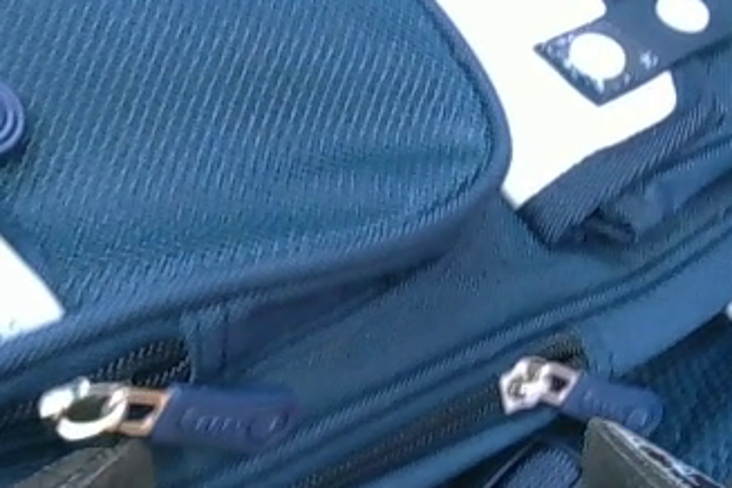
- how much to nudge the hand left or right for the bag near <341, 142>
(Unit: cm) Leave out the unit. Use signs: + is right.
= -0.4
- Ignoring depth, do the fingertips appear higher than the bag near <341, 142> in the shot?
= no
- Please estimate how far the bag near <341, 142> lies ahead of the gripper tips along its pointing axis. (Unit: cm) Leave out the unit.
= 5.0
